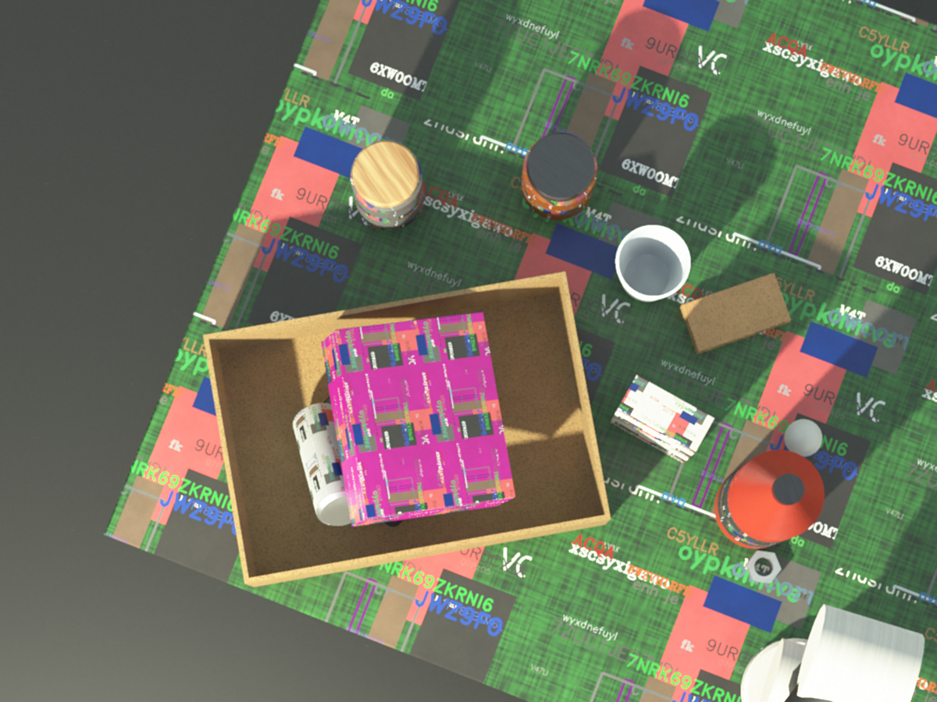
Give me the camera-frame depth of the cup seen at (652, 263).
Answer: It's about 298 cm away.
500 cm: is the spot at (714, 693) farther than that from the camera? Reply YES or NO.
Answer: NO
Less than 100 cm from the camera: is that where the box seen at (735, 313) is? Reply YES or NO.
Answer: NO
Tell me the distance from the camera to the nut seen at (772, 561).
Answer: Looks like 293 cm.
